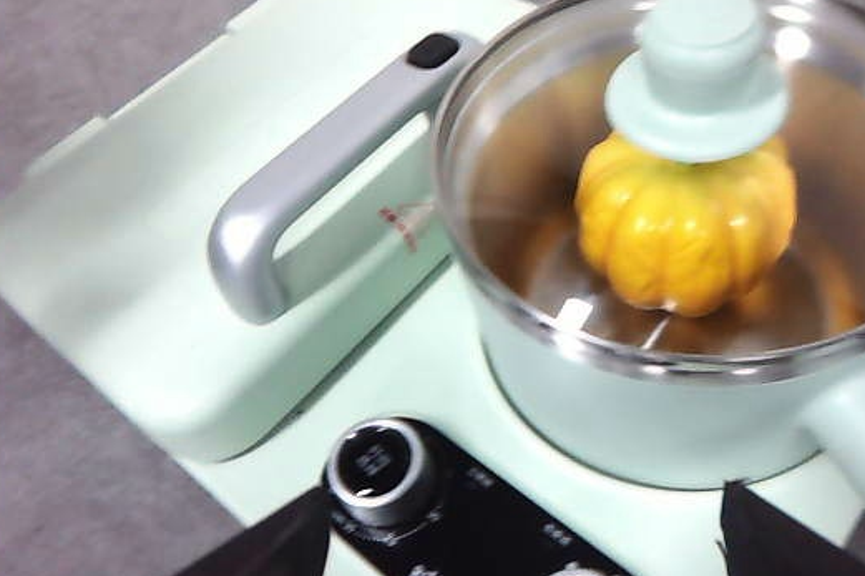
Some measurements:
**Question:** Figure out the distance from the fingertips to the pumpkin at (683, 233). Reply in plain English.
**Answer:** approx 159 millimeters

